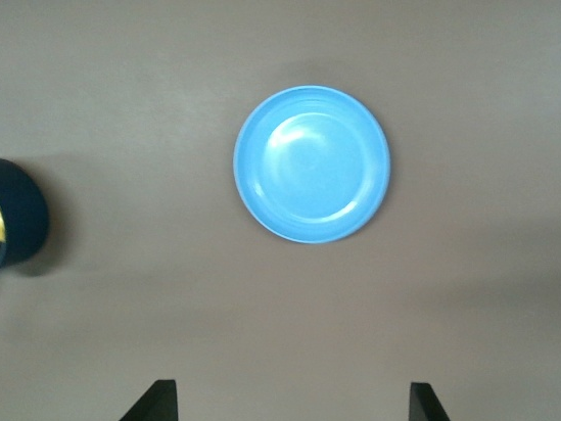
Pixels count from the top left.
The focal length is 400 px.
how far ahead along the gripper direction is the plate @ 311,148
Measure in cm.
38.3

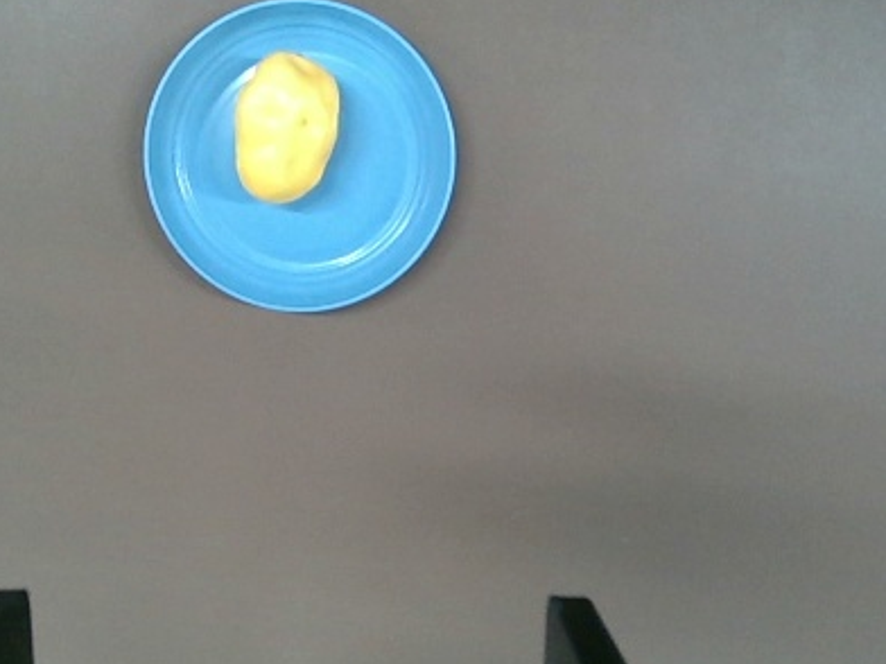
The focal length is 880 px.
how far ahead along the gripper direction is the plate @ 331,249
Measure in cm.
43.6

